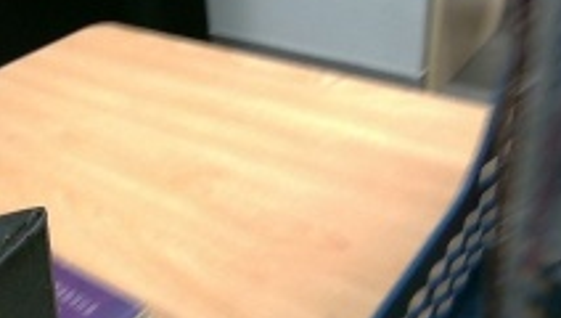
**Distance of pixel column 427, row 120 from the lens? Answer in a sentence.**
From the lens, pixel column 427, row 120 is about 17.0 in away.

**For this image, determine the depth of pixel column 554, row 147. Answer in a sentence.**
By my estimate, pixel column 554, row 147 is 6.1 in from the camera.

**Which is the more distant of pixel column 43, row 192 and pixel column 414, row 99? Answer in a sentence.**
For pixel column 43, row 192 versus pixel column 414, row 99, the deeper object is pixel column 414, row 99.

